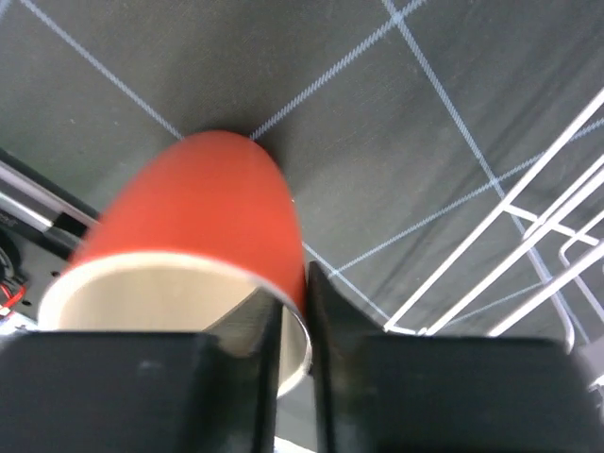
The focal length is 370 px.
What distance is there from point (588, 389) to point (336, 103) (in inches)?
6.22

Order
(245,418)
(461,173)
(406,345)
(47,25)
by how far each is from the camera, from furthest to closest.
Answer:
(461,173) → (47,25) → (245,418) → (406,345)

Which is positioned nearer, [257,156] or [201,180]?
[201,180]

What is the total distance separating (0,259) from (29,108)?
9.0 cm

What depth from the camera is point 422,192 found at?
20.5 centimetres

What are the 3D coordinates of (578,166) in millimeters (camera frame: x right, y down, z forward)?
(148, -33, 196)

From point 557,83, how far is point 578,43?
0.017 m

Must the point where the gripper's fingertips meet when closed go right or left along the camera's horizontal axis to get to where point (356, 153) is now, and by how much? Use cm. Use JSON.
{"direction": "right", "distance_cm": 3.1}

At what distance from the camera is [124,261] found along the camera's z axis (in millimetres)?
93

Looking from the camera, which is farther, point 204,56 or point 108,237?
point 204,56

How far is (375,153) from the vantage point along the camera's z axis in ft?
0.621

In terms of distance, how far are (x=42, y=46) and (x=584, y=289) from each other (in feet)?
1.146

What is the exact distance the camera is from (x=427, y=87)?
6.63 inches

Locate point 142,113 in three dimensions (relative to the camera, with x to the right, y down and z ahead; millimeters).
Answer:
(-75, -54, 173)

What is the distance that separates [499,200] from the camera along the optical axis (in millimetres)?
210

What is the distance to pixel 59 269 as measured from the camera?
0.226 m

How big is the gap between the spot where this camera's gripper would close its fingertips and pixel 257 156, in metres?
0.054

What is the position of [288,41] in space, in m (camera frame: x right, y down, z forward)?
(-0.006, -0.079, 0.155)

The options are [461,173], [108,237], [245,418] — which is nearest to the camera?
[245,418]

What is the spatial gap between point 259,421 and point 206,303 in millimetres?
102

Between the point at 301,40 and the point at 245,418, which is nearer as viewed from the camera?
the point at 245,418

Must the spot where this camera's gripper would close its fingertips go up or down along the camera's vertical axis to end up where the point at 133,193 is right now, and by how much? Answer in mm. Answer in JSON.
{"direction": "up", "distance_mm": 29}

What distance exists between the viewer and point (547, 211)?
21.1 centimetres

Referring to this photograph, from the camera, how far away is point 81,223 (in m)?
0.215

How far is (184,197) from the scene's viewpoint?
0.368 feet

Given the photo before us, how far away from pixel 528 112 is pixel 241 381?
189mm

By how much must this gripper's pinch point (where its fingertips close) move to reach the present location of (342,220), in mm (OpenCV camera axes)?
(26, -23, 67)
